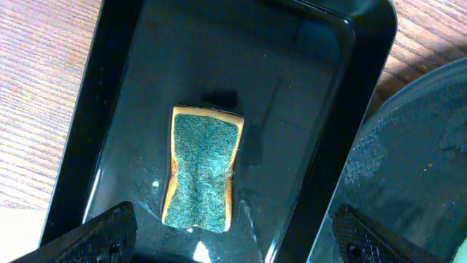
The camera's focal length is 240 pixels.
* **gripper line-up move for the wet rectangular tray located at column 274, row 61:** 0.033m to the right; 0.039m up.
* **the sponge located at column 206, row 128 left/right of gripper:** Left.
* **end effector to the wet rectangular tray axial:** 0.131m.
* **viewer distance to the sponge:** 0.171m.
